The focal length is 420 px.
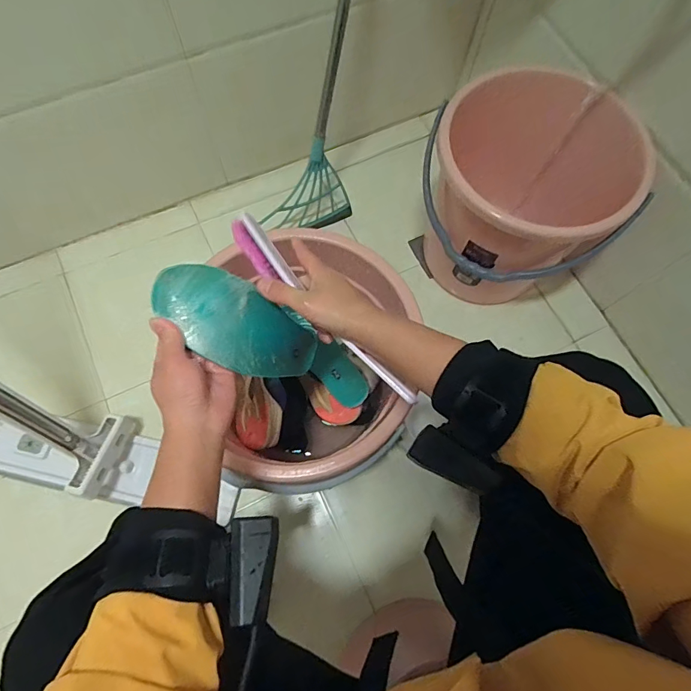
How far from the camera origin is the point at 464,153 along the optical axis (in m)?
0.708

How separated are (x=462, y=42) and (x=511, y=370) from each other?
0.841 m

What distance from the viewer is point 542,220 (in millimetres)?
765

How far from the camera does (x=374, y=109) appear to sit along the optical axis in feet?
3.117

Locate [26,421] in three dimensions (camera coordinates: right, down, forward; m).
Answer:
(-0.448, 0.107, 0.583)

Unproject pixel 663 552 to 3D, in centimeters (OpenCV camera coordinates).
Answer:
(16.1, 10.5, 21.3)

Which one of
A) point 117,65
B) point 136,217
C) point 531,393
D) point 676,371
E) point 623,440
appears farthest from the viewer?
point 136,217

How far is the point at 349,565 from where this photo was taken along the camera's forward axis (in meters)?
0.712

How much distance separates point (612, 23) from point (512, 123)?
171 mm

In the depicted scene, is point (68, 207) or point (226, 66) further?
point (68, 207)

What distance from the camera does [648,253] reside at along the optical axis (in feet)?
2.313

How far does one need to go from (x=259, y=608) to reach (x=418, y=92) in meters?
1.006

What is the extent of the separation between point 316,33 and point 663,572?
2.762 ft

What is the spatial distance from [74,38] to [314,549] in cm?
86.9

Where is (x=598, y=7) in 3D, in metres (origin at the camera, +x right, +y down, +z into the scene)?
(0.365, -0.488, 0.628)

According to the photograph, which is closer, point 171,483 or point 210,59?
point 171,483

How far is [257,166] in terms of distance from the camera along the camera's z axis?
925mm

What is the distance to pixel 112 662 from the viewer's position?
0.772ft

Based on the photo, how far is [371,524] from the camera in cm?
73.3

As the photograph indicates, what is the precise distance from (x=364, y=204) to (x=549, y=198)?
0.356 metres

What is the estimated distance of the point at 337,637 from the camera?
0.662 metres

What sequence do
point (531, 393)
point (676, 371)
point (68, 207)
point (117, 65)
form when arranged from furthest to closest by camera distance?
point (68, 207), point (676, 371), point (117, 65), point (531, 393)

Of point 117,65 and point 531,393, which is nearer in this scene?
point 531,393
